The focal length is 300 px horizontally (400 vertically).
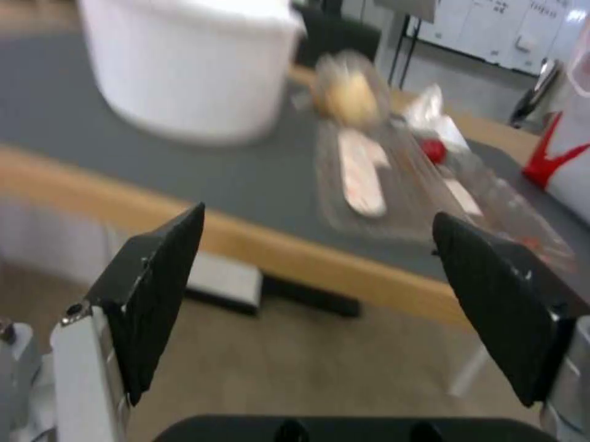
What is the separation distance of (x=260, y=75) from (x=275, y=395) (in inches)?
35.66

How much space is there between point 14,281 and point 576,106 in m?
1.528

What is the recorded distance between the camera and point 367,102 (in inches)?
16.21

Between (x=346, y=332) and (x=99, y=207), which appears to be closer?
(x=99, y=207)

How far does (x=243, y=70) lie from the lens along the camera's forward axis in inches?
10.13

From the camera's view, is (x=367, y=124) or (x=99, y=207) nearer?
(x=99, y=207)

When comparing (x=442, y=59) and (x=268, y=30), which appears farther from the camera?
(x=442, y=59)

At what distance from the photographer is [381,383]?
1.145 m

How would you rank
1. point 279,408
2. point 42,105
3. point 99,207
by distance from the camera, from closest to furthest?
point 99,207 < point 42,105 < point 279,408

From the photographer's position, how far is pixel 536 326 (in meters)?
0.075

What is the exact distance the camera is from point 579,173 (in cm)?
37.9

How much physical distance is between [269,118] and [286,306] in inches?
40.38

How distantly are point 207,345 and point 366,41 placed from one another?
0.885m

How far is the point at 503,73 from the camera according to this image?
309.6 cm

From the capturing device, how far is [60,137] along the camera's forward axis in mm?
227

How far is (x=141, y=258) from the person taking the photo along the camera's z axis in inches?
3.42

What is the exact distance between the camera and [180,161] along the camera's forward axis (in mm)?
248

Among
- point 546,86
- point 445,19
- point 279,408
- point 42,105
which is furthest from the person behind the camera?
point 445,19

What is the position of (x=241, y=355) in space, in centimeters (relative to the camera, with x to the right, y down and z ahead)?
(-18.8, 35.9, 107.1)

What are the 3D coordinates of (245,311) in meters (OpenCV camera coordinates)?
(-0.198, 0.271, 1.213)

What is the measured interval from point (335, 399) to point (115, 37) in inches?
40.99

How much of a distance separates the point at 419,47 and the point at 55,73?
3.337 m

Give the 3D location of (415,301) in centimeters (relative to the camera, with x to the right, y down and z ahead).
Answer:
(8.9, 4.4, 21.9)
